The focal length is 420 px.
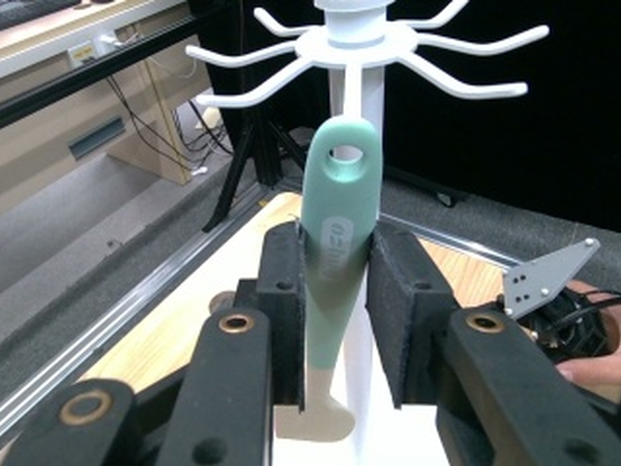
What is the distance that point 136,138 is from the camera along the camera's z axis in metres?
1.765

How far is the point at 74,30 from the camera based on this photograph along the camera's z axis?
47.94 inches

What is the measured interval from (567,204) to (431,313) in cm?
141.5

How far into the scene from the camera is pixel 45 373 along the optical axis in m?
1.200

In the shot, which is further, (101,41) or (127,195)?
(127,195)

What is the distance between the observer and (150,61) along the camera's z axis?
146.8cm

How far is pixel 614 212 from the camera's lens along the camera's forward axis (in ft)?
3.970

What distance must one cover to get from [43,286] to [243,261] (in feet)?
3.860

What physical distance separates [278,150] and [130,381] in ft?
4.292

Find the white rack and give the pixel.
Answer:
(361, 59)

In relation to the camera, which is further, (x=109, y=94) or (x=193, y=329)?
(x=109, y=94)

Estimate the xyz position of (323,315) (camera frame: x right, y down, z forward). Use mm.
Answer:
(4, 26, 135)

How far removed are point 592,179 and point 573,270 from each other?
101.8cm

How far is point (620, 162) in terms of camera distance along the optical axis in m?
1.117

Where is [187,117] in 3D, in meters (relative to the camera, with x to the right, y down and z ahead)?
(-0.550, -0.514, 1.852)

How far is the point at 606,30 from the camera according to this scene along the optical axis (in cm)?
95.2

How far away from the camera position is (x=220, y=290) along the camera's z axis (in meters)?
0.609

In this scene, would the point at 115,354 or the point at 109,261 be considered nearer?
the point at 115,354
